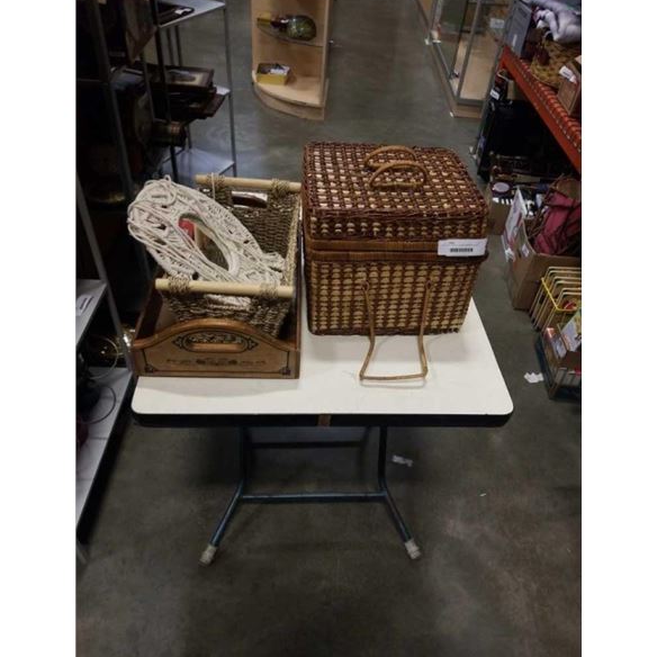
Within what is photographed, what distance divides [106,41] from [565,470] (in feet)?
7.76

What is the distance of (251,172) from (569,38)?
2.10m

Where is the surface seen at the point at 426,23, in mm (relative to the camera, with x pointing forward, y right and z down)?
(6892, 1380, -4281)

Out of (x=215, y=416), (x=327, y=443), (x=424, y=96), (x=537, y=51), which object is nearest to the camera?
(x=215, y=416)

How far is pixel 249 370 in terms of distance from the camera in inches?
42.9

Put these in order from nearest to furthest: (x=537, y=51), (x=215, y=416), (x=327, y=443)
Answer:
1. (x=215, y=416)
2. (x=327, y=443)
3. (x=537, y=51)

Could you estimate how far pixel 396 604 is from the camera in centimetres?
155

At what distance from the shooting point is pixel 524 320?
8.47 ft

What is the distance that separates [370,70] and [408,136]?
173cm

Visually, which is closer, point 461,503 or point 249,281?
point 249,281

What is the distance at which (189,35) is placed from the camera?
5.64 metres

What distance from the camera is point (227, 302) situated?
105 centimetres

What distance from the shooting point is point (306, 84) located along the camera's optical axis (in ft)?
14.8

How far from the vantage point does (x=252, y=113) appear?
14.2ft

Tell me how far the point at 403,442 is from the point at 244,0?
7.49 meters

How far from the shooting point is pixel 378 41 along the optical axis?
20.7ft

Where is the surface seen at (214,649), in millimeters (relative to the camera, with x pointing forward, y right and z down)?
(1433, -334, 938)

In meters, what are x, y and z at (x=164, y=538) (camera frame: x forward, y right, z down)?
(1.64, -0.55, 0.70)

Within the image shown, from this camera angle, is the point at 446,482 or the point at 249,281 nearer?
the point at 249,281

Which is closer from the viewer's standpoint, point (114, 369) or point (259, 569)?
point (259, 569)

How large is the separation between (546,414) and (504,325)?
0.56 meters

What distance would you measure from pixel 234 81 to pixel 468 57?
7.32 feet

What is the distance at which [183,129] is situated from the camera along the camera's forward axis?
239 centimetres
